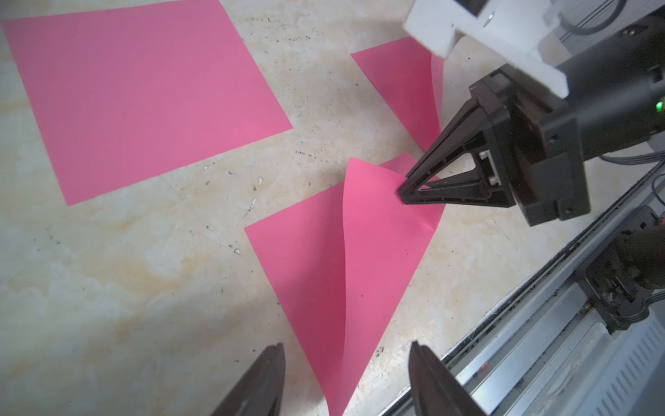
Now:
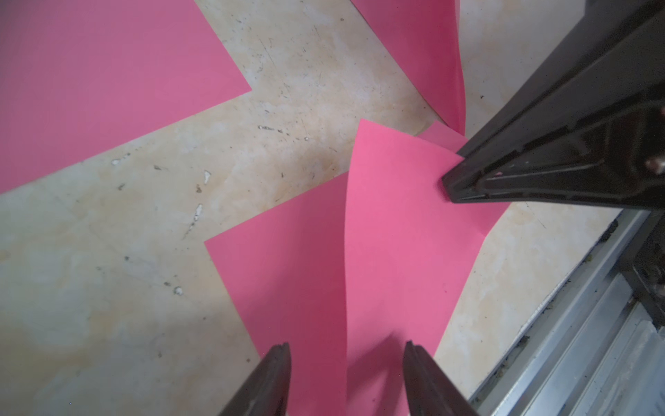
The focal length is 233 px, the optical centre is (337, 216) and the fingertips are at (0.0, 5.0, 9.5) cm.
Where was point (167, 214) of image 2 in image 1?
[234, 202]
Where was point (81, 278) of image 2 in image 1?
[180, 236]
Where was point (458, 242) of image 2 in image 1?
[410, 230]
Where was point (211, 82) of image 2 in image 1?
[267, 122]
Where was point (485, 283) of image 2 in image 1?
[457, 275]
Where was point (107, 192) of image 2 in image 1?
[199, 185]
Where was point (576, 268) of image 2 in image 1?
[536, 273]
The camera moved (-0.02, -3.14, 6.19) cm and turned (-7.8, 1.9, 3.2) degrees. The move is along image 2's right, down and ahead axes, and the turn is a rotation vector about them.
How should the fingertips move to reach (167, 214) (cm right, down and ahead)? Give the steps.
Same point in image 1: (234, 202)
Lens distortion: small
Without the rotation = (234, 202) rotated by (7.8, -1.9, -3.2) degrees = (221, 175)
Parallax in x = 221 - 167 = 54 px
Pixels from centre = 221 - 337 = -116 px
Depth = (focal length × move right - pixels from centre × move ahead) / parallax = (233 × (-0.02) - (-116) × 6.19) / 54 = (-4.66 - (-718.04)) / 54 = 713.38 / 54 = 13.2 cm
Right of the camera = (x - centre x) × depth / focal length = (167 - 337) × 13.2 / 233 = -9.6 cm
Down from the camera = (y - centre y) × depth / focal length = (214 - 216) × 13.2 / 233 = -0.1 cm
From the fingertips = (right, down, depth) - fingertips = (-9.6, -0.1, 13.2) - (0.0, 5.0, 9.5) = (-9.6, -5.1, 3.7) cm
If I closed now, would that point be between the fingertips? no
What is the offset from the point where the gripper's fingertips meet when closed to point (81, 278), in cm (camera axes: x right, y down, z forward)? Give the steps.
Same point in image 1: (180, 236)
Lens distortion: small
Without the rotation = (180, 236) rotated by (7.8, -1.9, -3.2) degrees = (170, 213)
Parallax in x = 170 - 81 = 89 px
Pixels from centre = 170 - 337 = -167 px
Depth = (focal length × move right - pixels from centre × move ahead) / parallax = (233 × (-0.02) - (-167) × 6.19) / 89 = (-4.66 - (-1033.73)) / 89 = 1029.07 / 89 = 11.6 cm
Right of the camera ≈ -12.8 cm
Down from the camera ≈ 2.9 cm
From the fingertips = (right, down, depth) - fingertips = (-12.8, 2.9, 11.6) - (0.0, 5.0, 9.5) = (-12.8, -2.1, 2.1) cm
If I closed now, would that point be between the fingertips? no
